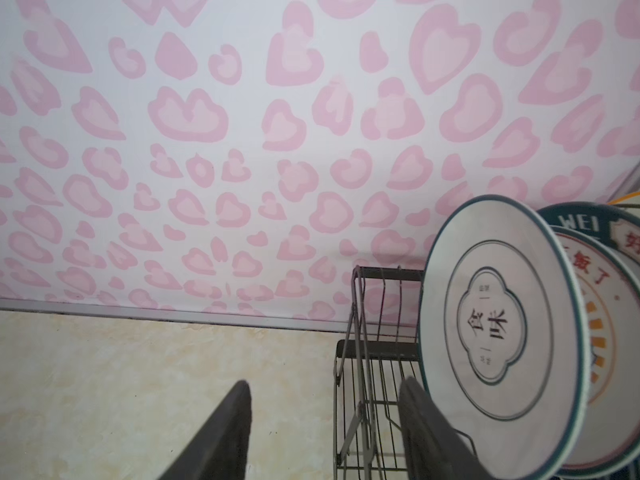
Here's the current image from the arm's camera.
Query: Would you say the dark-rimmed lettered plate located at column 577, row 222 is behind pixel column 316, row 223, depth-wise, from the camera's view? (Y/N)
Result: N
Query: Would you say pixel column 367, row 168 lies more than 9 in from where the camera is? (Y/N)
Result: Y
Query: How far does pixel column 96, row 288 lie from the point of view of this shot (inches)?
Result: It's 21.9 in away.
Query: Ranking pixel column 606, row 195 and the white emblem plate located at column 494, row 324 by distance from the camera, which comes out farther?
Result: Farther: pixel column 606, row 195
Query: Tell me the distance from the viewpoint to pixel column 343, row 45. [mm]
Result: Somewhere near 298 mm.
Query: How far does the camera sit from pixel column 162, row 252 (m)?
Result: It's 0.492 m away.
